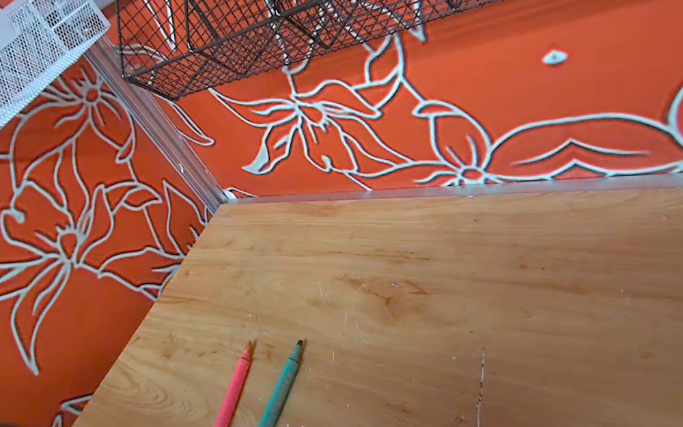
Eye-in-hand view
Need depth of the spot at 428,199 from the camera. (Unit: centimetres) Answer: 61.5 centimetres
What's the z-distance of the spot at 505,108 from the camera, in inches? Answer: 20.7 inches
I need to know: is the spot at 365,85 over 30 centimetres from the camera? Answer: Yes
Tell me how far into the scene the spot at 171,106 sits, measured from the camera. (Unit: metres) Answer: 0.768 metres
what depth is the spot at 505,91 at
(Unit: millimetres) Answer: 511 millimetres
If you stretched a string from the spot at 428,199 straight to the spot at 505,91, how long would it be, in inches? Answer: 6.4 inches
